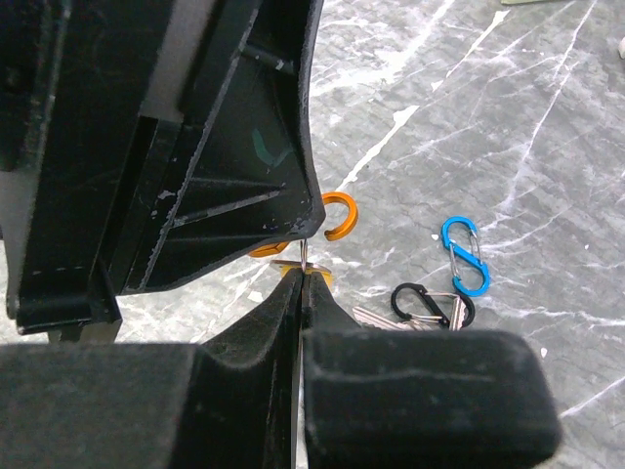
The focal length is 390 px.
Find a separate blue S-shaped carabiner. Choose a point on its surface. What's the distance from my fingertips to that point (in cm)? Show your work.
Where the fingertips would meet: pixel (311, 275), depth ≈ 14.9 cm
Separate blue S-shaped carabiner: pixel (450, 244), depth ≈ 24.3 cm
Ahead = object depth − fingertip depth = 24.3 − 14.9 = 9.4 cm
Right of the fingertips ≈ 8.6 cm
Down from the fingertips ≈ -0.9 cm
Straight-line distance = √(ahead² + right² + down²) = √(9.4² + 8.6² + (-0.9)²) = 12.8 cm
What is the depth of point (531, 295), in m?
0.239
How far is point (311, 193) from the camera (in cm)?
12.6
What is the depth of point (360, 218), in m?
0.256
